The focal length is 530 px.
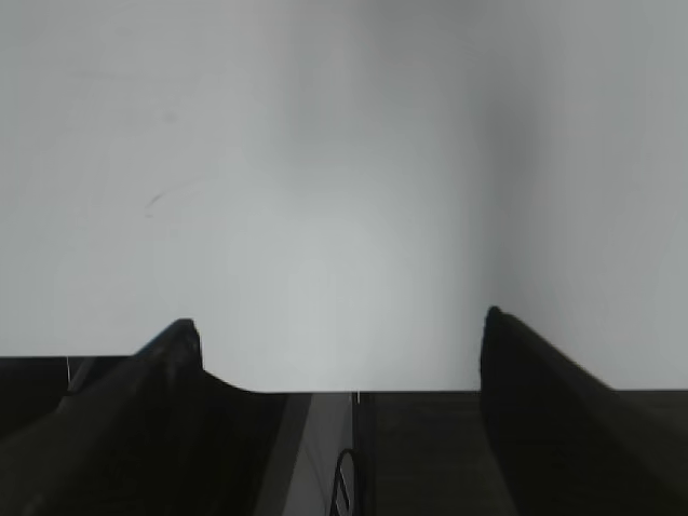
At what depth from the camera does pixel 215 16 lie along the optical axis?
0.280 meters

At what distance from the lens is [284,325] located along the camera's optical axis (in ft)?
1.014

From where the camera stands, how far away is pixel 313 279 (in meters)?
0.303

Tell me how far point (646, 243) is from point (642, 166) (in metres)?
0.042

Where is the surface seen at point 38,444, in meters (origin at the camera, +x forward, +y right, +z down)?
(0.072, -0.040, 0.025)

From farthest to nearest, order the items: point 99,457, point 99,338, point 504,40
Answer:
point 99,338, point 504,40, point 99,457

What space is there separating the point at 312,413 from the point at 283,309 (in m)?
0.070

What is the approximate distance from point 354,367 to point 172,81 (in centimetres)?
19.0

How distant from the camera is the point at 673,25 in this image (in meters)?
0.270

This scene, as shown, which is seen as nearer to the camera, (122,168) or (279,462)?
(122,168)

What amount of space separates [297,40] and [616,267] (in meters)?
0.213

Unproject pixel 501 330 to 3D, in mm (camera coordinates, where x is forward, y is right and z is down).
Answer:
(109, 32, 15)

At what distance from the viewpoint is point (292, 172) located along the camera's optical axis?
0.293 m

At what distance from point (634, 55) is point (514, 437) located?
250 millimetres

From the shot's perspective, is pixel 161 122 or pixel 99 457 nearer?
pixel 99 457

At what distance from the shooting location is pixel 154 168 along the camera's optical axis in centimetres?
29.6

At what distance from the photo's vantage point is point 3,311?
316 mm

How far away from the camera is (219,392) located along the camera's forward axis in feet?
1.062

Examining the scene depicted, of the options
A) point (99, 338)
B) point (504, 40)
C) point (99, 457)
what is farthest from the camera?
point (99, 338)

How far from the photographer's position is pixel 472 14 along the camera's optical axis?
27.4cm

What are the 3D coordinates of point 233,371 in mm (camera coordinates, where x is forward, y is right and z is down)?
(317, -65, 67)

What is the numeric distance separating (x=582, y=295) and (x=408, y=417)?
127 mm
